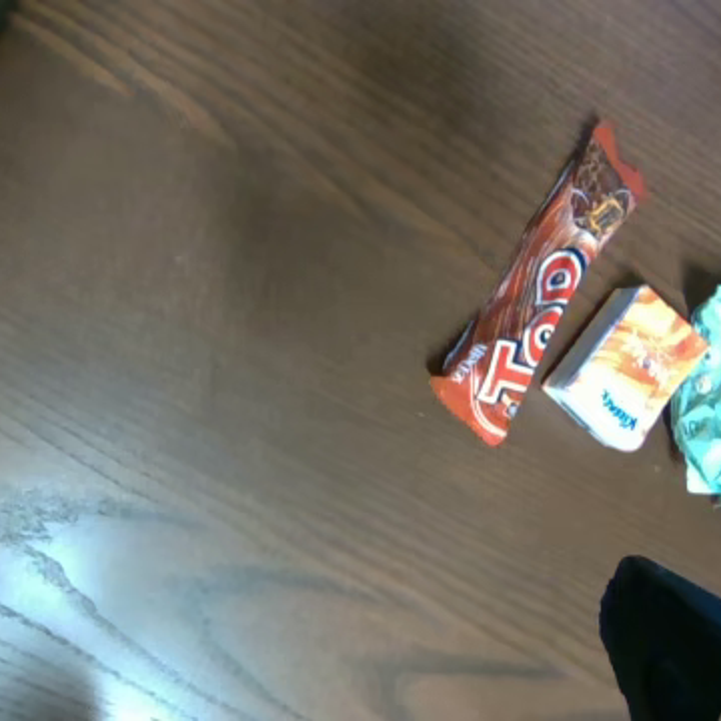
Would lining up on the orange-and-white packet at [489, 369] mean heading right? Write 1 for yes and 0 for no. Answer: 1
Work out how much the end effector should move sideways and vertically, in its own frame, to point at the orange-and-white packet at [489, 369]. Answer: right by 4.0 inches; down by 3.0 inches
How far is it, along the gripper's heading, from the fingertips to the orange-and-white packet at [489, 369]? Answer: about 8.8 inches
